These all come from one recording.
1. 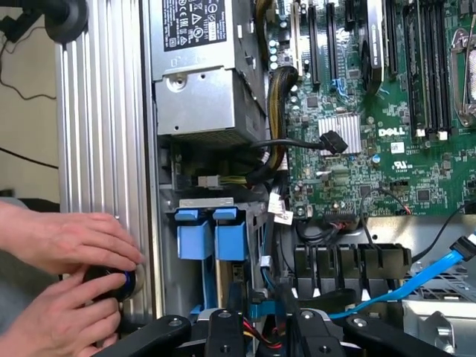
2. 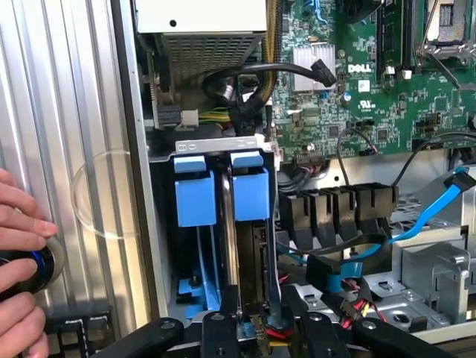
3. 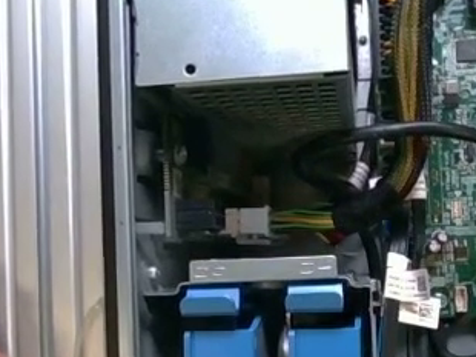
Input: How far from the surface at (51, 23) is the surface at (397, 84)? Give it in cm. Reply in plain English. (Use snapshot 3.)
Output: Measured point to point, the surface at (397, 84) and the surface at (51, 23) are 24 centimeters apart.
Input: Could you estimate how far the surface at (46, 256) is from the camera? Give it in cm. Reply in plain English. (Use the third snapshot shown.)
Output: Seen from the camera, the surface at (46, 256) lies at a depth of 37 centimeters.
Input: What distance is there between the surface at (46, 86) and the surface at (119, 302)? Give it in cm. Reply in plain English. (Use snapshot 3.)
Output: The real-world distance between the surface at (46, 86) and the surface at (119, 302) is approximately 24 centimeters.
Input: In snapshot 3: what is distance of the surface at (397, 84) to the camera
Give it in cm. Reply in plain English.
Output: The distance from the camera to the surface at (397, 84) comes out to 24 centimeters.
